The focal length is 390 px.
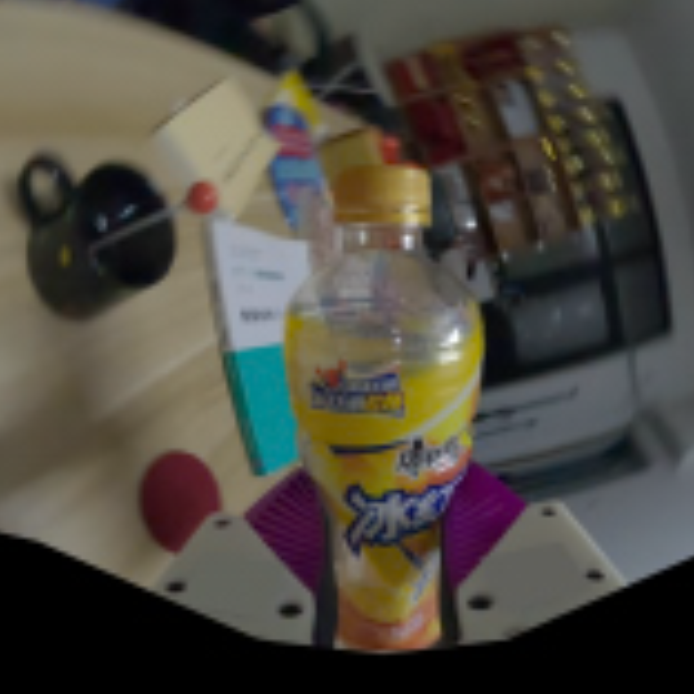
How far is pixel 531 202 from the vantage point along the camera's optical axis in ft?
8.854

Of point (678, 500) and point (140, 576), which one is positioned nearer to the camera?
point (140, 576)

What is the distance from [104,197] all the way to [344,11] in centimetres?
246.0

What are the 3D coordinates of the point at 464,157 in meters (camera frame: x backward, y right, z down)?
(-2.717, 0.919, -1.484)

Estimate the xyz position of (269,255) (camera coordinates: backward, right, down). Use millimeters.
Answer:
(-473, -99, -112)

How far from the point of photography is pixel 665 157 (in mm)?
2302

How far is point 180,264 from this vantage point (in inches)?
13.59

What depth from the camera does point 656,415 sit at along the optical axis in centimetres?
292.0

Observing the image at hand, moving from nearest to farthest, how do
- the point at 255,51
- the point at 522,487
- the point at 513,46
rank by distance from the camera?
the point at 255,51
the point at 513,46
the point at 522,487

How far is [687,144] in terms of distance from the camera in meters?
1.959

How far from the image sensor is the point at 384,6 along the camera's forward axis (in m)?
1.739

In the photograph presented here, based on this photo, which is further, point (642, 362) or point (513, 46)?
point (642, 362)

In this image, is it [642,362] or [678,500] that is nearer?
[678,500]

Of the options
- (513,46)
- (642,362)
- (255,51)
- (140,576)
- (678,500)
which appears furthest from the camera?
(642,362)

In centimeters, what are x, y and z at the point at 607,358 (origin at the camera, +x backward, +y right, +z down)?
(-314.7, 248.1, 17.7)

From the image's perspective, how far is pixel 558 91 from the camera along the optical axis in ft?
7.628

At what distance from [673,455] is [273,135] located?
3651 millimetres

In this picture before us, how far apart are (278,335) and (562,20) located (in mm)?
3538

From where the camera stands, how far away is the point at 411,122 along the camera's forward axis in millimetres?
2743

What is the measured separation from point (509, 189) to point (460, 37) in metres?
1.363

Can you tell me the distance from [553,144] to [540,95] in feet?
1.437

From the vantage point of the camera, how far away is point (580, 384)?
331.6 centimetres

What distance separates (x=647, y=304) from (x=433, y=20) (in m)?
3.120
